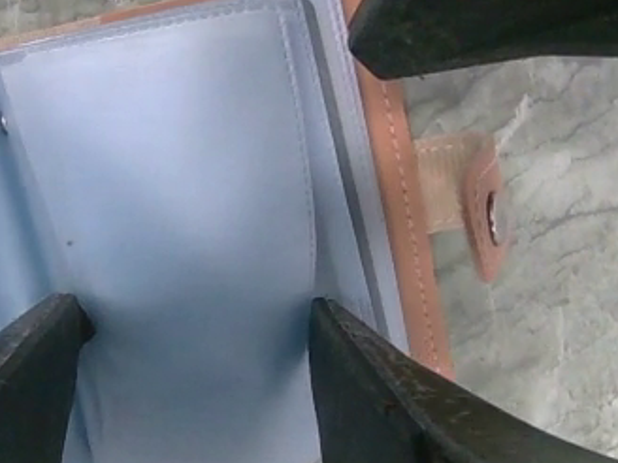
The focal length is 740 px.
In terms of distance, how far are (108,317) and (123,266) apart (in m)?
0.011

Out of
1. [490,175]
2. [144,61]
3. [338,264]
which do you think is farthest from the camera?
[490,175]

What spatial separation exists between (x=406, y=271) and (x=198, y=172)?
0.192ft

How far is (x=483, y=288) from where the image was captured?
0.181 meters

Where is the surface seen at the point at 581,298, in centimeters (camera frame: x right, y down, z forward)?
(6.5, 1.6, 19.0)

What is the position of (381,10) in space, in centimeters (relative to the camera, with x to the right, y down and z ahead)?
(1.1, -3.3, 11.2)

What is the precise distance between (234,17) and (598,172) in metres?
0.100

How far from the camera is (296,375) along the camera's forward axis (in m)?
0.153

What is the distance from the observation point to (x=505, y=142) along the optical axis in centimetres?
17.7

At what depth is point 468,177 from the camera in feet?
0.575

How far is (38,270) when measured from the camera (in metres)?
0.139

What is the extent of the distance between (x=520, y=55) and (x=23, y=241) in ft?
0.306

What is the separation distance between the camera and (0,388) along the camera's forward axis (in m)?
0.092

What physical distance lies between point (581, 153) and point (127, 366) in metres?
0.116

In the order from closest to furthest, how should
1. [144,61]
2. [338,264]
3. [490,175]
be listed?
1. [144,61]
2. [338,264]
3. [490,175]

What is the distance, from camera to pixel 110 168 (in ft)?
0.443

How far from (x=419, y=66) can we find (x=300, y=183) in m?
0.035

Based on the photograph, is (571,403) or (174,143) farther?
(571,403)

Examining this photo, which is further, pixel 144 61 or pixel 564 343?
pixel 564 343

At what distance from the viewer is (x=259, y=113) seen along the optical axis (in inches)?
5.46

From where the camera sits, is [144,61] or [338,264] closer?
[144,61]

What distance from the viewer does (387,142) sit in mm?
165

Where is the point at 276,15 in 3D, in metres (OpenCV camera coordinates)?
(-0.006, -0.039, 0.135)
